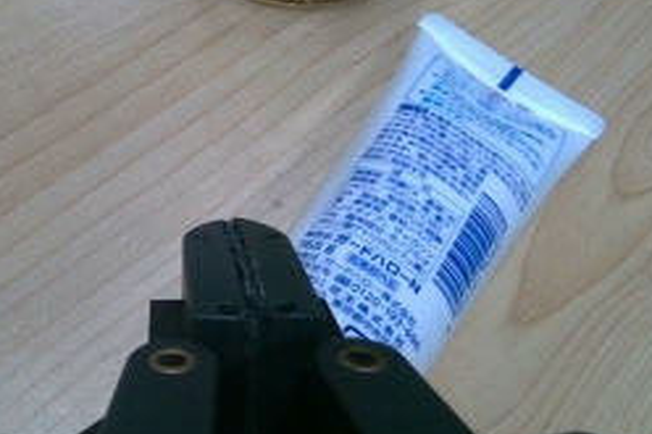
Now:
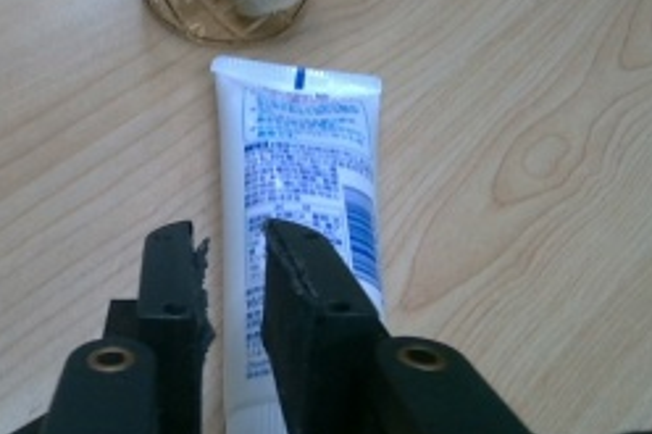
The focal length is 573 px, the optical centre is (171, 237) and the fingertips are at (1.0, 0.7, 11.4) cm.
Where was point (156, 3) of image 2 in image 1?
out of view
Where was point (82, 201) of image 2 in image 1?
[137, 190]
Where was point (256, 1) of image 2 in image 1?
out of view
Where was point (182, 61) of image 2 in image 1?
[246, 25]
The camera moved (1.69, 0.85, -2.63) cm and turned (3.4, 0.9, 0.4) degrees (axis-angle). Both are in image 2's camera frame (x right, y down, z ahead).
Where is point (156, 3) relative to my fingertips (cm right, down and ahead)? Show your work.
Match in image 1: out of view, so can't triangulate
Estimated depth: about 22.1 cm
Right of the camera = (x - centre x) * depth / focal length = (156 - 171) * 22.1 / 573 = -0.6 cm
Down from the camera = (y - centre y) * depth / focal length = (3 - 237) * 22.1 / 573 = -9.0 cm
From the fingertips = (right, down, depth) - fingertips = (-0.6, -9.0, 22.1) - (1.0, 0.7, 11.4) = (-1.6, -9.7, 10.7) cm
Between the fingers? no
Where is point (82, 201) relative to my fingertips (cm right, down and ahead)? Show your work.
Match in image 1: (137, 190)
Lens distortion: small
With the camera's turn undone = (137, 190) rotated by (-3.4, -0.9, -0.4) degrees = (128, 224)
Parallax in x = 128 - 82 = 46 px
Pixels from centre = 128 - 171 = -43 px
Depth = (focal length * move right - pixels from centre * move ahead) / parallax = (573 * 1.69 - (-43) * (-2.63)) / 46 = (968.37 - 113.09) / 46 = 855.28 / 46 = 18.6 cm
Right of the camera = (x - centre x) * depth / focal length = (82 - 171) * 18.6 / 573 = -2.9 cm
Down from the camera = (y - centre y) * depth / focal length = (201 - 237) * 18.6 / 573 = -1.2 cm
From the fingertips = (right, down, depth) - fingertips = (-2.9, -1.2, 18.6) - (1.0, 0.7, 11.4) = (-3.9, -1.9, 7.2) cm
Between the fingers? no
